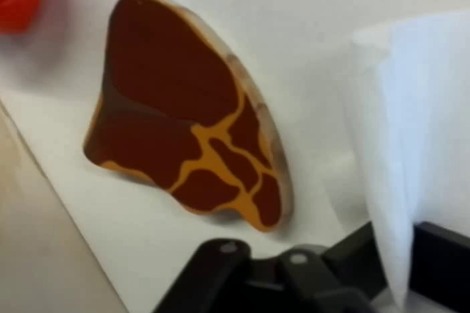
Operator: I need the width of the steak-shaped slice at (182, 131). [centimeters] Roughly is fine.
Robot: approximately 7 centimeters
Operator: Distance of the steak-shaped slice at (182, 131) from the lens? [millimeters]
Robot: approximately 165 millimeters
